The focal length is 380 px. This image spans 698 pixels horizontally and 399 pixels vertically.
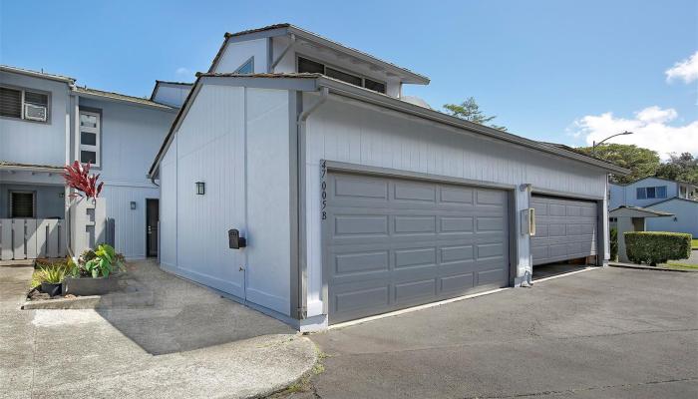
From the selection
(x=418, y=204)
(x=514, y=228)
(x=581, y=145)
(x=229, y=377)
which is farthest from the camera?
(x=581, y=145)

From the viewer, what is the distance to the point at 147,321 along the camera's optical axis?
5344 mm

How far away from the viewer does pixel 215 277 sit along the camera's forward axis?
24.8 ft

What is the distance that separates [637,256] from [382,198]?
12.4 metres

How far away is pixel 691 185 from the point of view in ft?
125

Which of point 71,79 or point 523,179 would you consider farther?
point 71,79

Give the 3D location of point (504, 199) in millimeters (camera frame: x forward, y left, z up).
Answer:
(8930, -3647, 12)

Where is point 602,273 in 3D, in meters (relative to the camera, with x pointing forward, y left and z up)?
(11.12, -7.43, -2.18)

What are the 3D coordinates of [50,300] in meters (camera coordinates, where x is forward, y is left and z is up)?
(5.76, 4.53, -1.54)

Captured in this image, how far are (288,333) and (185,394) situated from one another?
5.97 ft

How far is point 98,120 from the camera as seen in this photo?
12805mm

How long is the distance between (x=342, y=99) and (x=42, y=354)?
14.7 feet

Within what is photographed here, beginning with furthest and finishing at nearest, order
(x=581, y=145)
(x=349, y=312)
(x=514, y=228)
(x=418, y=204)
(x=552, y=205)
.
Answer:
(x=581, y=145) → (x=552, y=205) → (x=514, y=228) → (x=418, y=204) → (x=349, y=312)

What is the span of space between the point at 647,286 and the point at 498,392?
26.9ft

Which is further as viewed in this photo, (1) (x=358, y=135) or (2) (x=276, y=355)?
(1) (x=358, y=135)

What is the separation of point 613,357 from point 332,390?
10.8ft

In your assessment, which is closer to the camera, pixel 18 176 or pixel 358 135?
pixel 358 135

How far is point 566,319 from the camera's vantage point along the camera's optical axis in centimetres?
599

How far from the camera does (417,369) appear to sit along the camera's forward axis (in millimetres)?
3832

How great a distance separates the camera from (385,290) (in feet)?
20.1

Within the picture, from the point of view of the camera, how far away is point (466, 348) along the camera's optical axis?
14.8 ft

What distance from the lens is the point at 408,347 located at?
4523 millimetres

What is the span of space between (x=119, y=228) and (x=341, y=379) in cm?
1199
